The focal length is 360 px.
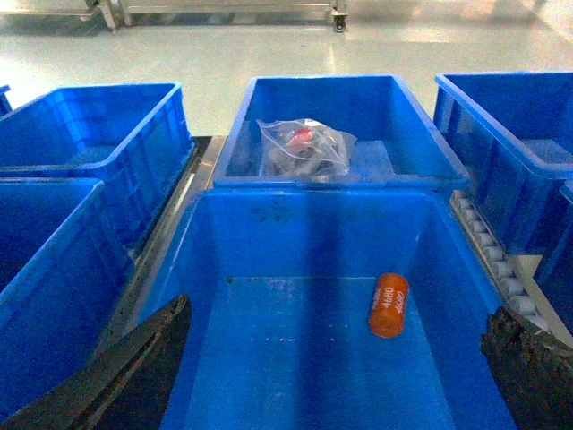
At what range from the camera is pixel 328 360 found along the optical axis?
45.6 centimetres

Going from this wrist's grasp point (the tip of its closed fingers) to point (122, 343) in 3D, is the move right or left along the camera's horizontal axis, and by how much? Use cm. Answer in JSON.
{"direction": "left", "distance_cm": 4.7}

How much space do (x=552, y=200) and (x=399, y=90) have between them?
400 millimetres

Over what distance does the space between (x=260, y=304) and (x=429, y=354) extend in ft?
0.776

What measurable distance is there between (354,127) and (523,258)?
19.00 inches

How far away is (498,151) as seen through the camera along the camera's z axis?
1.974ft

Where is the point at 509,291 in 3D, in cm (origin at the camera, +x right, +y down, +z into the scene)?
(33.6, 10.8, 55.2)

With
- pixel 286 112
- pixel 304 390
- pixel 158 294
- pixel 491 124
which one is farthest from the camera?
pixel 286 112

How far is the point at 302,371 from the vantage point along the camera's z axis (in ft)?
1.464

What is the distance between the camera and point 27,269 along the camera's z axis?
0.369 m

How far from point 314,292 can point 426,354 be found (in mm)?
173

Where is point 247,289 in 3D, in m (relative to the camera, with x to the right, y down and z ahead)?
(-0.069, 0.103, 0.543)

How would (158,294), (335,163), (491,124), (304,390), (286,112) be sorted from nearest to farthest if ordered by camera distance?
(158,294) < (304,390) < (491,124) < (335,163) < (286,112)

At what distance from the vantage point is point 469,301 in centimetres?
35.9

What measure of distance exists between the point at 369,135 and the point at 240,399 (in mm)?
695

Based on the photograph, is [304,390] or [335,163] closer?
[304,390]

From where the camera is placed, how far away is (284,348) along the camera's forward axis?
46.9 centimetres

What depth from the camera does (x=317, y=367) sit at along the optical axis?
0.449 m

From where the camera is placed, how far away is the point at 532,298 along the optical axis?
559mm

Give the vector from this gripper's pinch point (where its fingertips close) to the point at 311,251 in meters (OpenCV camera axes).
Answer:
(0.017, 0.020, 0.425)

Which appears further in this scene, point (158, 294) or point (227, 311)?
point (227, 311)

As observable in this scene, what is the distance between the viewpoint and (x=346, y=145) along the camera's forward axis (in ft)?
2.705

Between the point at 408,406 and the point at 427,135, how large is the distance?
1.388ft

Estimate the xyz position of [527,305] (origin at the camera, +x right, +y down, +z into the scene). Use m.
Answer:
(0.348, 0.123, 0.528)

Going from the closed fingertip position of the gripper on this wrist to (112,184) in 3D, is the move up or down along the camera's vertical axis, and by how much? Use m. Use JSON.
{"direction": "up", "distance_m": 0.080}

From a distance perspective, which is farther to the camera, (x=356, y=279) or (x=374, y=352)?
(x=356, y=279)

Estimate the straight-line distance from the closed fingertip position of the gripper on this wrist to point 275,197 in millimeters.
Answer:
376
